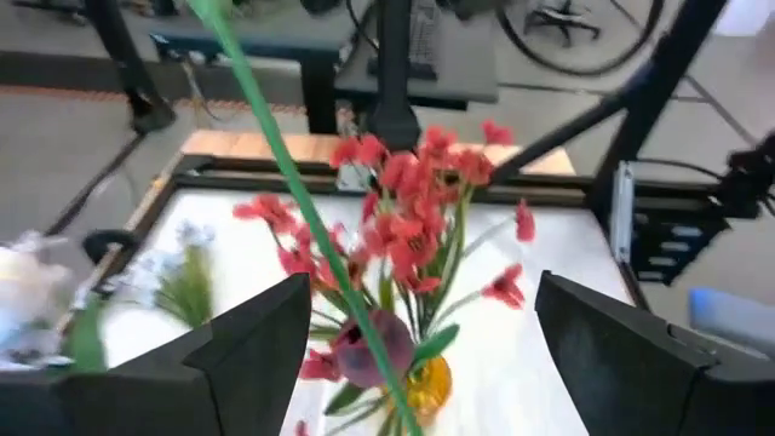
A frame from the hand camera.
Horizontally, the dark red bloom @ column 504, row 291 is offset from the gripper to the right.
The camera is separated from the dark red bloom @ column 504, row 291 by 0.262 metres.
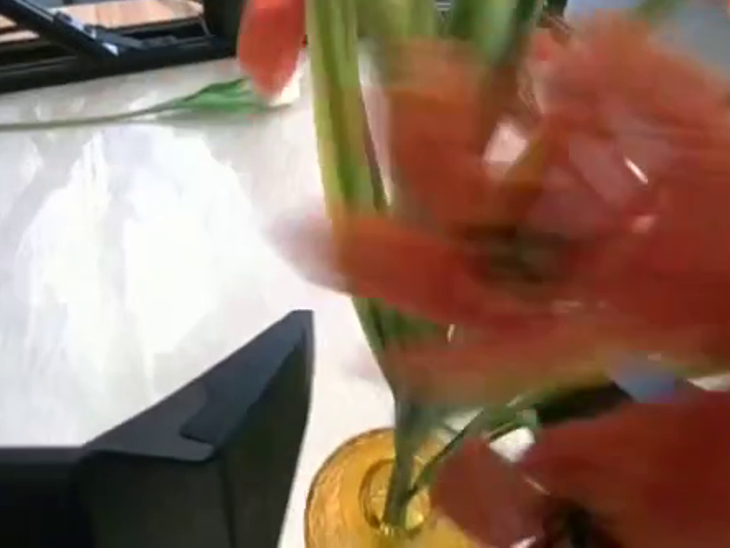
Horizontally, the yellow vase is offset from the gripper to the left.
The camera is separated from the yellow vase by 0.205 metres.
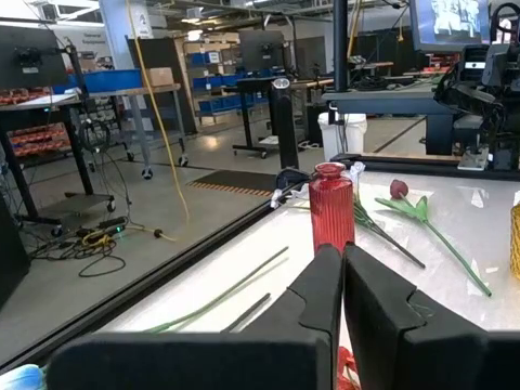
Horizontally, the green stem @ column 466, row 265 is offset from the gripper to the right.
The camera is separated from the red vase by 0.387 metres.
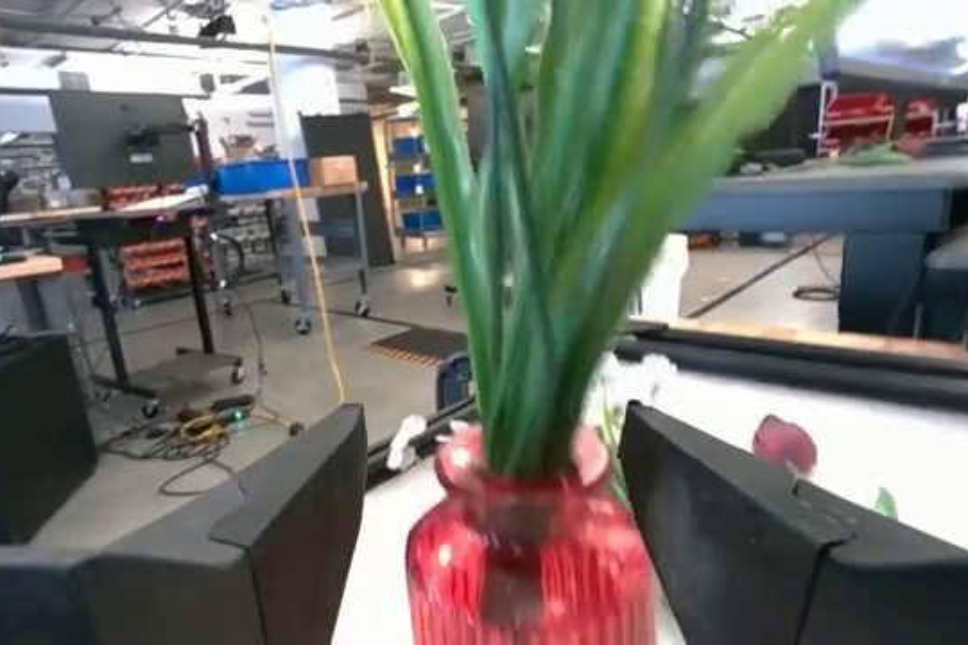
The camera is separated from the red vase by 0.098 metres.
